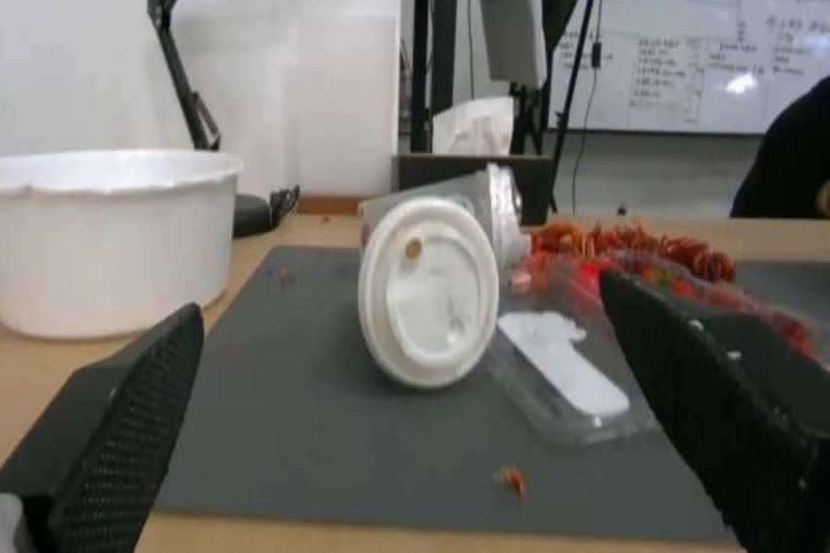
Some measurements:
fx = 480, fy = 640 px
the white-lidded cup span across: 88 mm.
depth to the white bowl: 335 mm.
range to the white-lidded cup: 288 mm.
